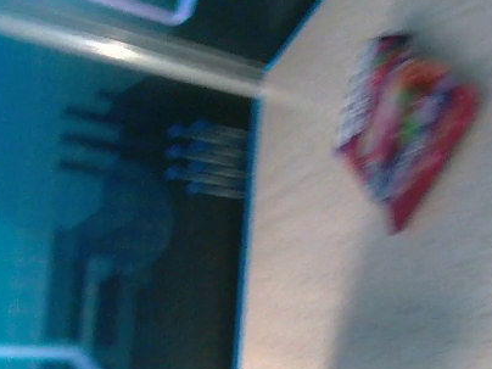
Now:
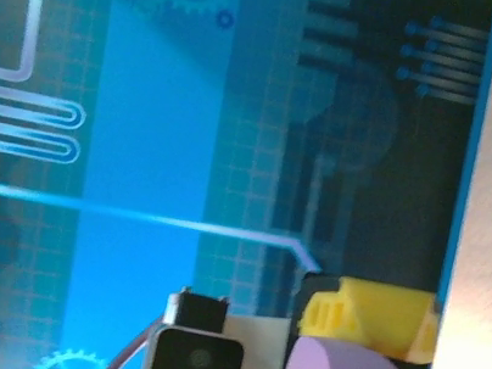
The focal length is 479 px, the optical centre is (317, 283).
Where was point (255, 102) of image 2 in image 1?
[10, 211]
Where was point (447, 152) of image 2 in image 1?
[225, 244]
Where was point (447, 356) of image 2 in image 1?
out of view
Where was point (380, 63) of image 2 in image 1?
[148, 165]
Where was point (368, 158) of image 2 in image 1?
[146, 257]
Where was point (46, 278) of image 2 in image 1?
out of view
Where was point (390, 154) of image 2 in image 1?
[168, 250]
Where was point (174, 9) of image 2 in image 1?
out of view
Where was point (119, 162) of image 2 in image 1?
out of view
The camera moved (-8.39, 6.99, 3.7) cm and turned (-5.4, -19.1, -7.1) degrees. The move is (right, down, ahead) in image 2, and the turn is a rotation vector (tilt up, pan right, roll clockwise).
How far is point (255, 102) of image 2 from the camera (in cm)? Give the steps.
Match in image 1: (10, 211)
Lens distortion: small
Corrected for the turn = (10, 211) rotated by (5.4, 19.1, 7.1) degrees = (210, 152)
Parallax in y = 152 − 102 = 50 px
Pixels from centre = 152 − 283 = -131 px
Depth = (focal length × move down − pixels from centre × move ahead) / parallax = (479 × 6.99 − (-131) × 3.7) / 50 = (3348.21 − (-484.7)) / 50 = 3832.91 / 50 = 76.7 cm
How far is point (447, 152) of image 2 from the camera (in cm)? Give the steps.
Match in image 1: (225, 244)
Lens distortion: small
Corrected for the turn = (225, 244) rotated by (5.4, 19.1, 7.1) degrees = (394, 197)
Parallax in x = 394 − 447 = -53 px
Pixels from centre = 394 − 317 = 77 px
Depth = (focal length × move right − pixels from centre × move ahead) / parallax = (479 × (-8.39) − 77 × 3.7) / (-53) = (-4018.81 − 284.9) / (-53) = -4303.71 / (-53) = 81.2 cm
